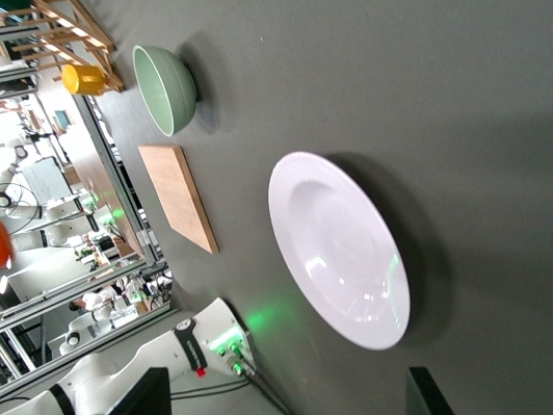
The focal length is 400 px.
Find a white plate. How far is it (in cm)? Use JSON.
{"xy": [339, 250], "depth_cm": 44.4}
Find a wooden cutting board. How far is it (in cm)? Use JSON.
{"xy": [165, 161], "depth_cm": 88.5}
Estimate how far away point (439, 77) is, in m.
0.267
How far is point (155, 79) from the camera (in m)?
0.632
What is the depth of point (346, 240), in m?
0.425
